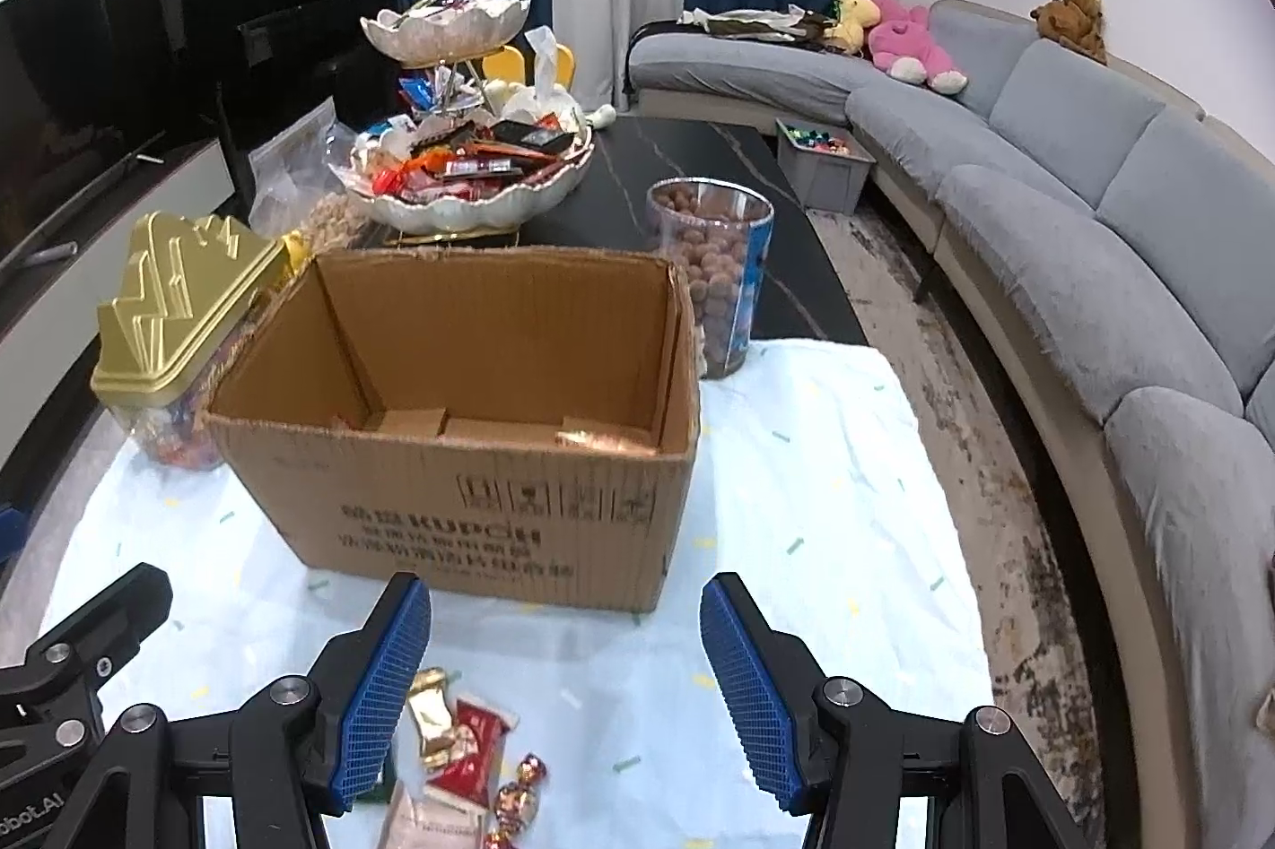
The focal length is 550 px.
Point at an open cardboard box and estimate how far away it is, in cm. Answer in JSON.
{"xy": [467, 497], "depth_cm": 23.6}
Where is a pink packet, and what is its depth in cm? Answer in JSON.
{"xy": [432, 830], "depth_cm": 20.6}
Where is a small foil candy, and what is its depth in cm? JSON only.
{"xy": [516, 801], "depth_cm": 23.1}
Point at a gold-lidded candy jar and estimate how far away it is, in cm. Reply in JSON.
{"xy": [180, 319], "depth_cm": 34.7}
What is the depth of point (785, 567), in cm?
33.0
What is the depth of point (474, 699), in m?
0.281
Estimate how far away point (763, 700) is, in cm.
8.0
